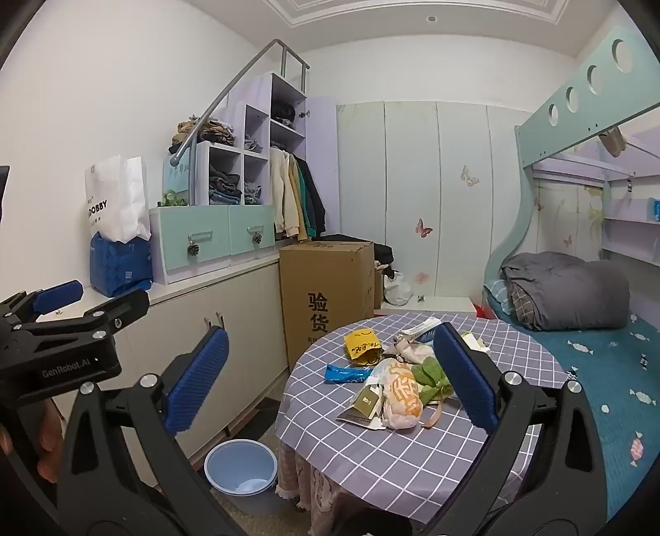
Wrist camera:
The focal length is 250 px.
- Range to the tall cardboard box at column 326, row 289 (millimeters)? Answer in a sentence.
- Along the camera's viewing axis, the tall cardboard box at column 326, row 289 is 1265 mm out.
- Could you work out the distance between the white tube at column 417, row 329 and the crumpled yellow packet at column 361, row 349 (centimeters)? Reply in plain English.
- Straight-line distance, the white tube at column 417, row 329 to the crumpled yellow packet at column 361, row 349: 11.7 cm.
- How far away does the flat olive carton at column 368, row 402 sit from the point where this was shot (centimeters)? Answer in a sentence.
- Looking through the camera, the flat olive carton at column 368, row 402 is about 31.4 cm away.
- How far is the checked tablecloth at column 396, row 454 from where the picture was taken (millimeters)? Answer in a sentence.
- The checked tablecloth at column 396, row 454 appears at a camera distance of 242 mm.
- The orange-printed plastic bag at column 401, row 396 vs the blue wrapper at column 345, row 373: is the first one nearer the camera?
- Yes
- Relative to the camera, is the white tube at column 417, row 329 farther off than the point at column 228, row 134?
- No
